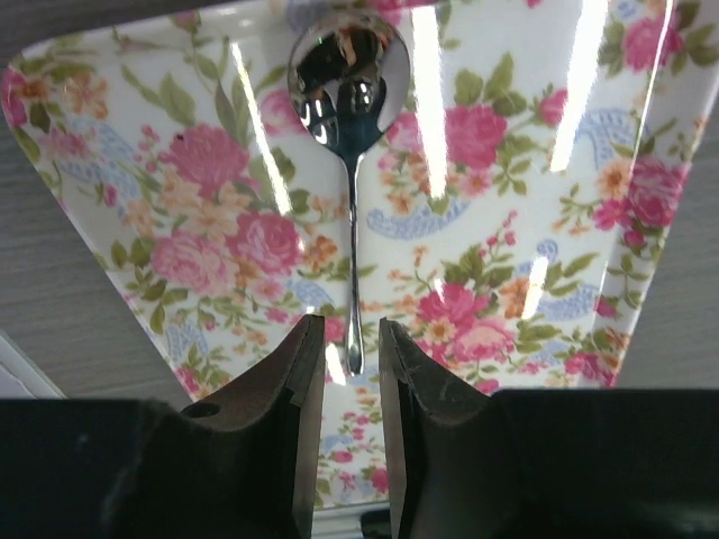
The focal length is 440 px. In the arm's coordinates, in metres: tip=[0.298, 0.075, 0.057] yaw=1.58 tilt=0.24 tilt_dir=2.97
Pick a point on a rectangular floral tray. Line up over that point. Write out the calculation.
Rectangular floral tray: pixel (520, 190)
Spot straight below the gripper: (347, 257)
Error right in the image ≈ 0.066 m
Error up in the image ≈ 0.028 m
Image right, in the arm's axes = (cos(yaw), sin(yaw)) = (cos(1.58), sin(1.58)) = (-0.009, 1.000)
Image up, in the arm's axes = (-sin(yaw), cos(yaw)) = (-1.000, -0.009)
Move = error right × image right + error up × image up = 0.066 × (-0.009, 1.000) + 0.028 × (-1.000, -0.009) = (-0.029, 0.066) m
New position = tip + move = (0.298, 0.075) + (-0.029, 0.066) = (0.269, 0.141) m
Distance to move = √((-0.029)² + 0.066²) = 0.072 m
Lined up before moving (within 0.02 m)? 0.072 ≥ 0.02, so no
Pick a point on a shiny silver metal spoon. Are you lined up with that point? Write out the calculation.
Shiny silver metal spoon: pixel (348, 73)
Spot straight below the gripper: (347, 257)
Error right in the image ≈ 0.001 m
Error up in the image ≈ 0.075 m
Image right, in the arm's axes = (cos(yaw), sin(yaw)) = (cos(1.58), sin(1.58)) = (-0.009, 1.000)
Image up, in the arm's axes = (-sin(yaw), cos(yaw)) = (-1.000, -0.009)
Move = error right × image right + error up × image up = 0.001 × (-0.009, 1.000) + 0.075 × (-1.000, -0.009) = (-0.075, 0.000) m
New position = tip + move = (0.298, 0.075) + (-0.075, 0.000) = (0.223, 0.075) m
Distance to move = √((-0.075)² + 0.000²) = 0.075 m
Lined up (within 0.02 m)? 0.075 ≥ 0.02, so no
